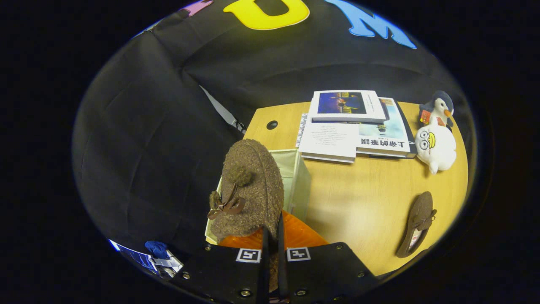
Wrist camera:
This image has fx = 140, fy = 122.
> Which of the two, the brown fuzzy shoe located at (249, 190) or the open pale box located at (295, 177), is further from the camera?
The farther one is the open pale box.
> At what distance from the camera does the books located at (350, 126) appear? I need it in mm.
368 millimeters from the camera.
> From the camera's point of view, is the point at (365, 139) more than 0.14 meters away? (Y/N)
Y
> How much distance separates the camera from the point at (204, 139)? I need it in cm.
That's 83.1 centimeters.
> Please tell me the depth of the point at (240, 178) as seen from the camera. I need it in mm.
Its depth is about 125 millimeters.
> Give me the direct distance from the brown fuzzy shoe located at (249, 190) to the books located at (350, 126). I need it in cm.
Looks like 37.9 centimeters.
